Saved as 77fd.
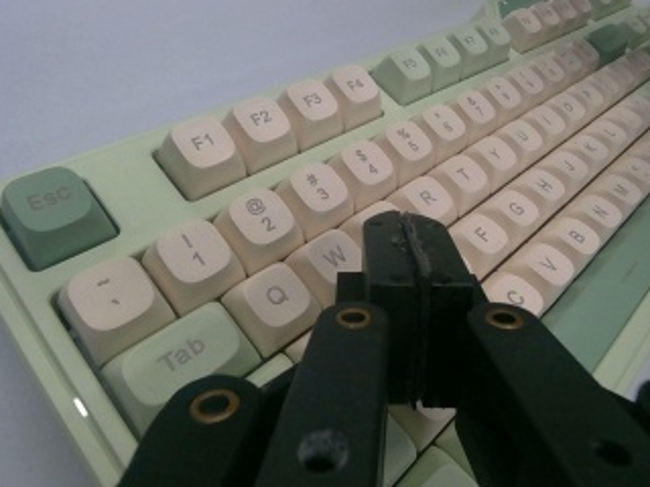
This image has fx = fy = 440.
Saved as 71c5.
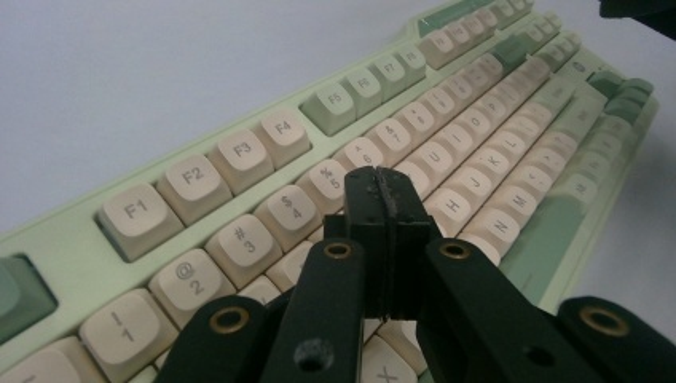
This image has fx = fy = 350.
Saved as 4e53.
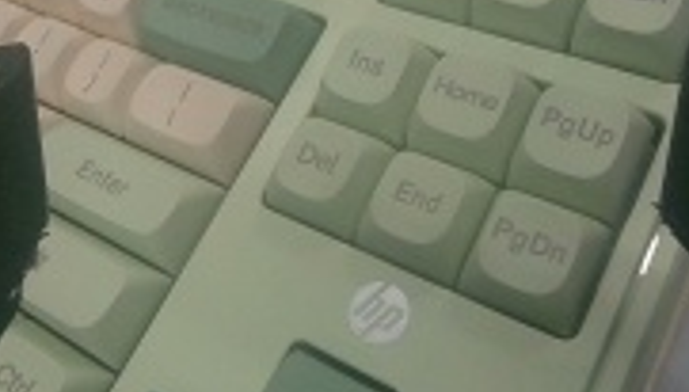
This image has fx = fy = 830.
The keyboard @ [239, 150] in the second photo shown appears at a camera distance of 11.9 cm.
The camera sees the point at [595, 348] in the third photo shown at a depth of 12.5 cm.
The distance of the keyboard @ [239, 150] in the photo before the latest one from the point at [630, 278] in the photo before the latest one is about 20.5 cm.
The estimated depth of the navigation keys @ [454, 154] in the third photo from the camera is 13.8 cm.
